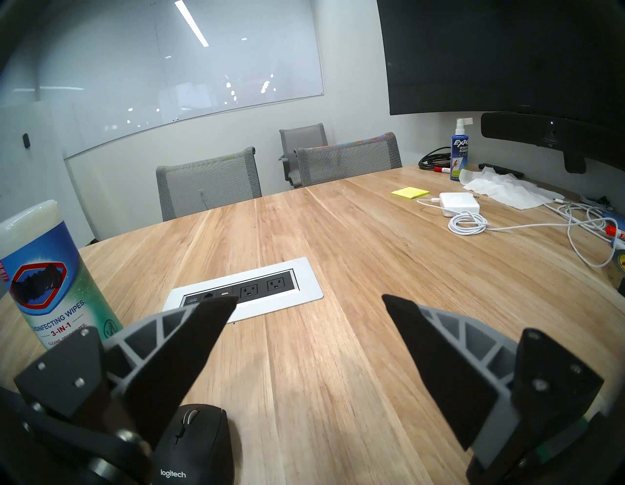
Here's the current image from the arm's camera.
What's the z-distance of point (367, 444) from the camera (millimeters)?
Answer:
161 mm.
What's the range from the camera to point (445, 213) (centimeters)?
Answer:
49.5 cm.
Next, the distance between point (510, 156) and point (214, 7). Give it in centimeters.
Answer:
268.9 cm.
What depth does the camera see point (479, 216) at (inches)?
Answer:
17.2 in.
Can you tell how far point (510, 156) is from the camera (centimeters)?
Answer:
70.3 cm.
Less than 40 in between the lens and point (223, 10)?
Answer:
No.
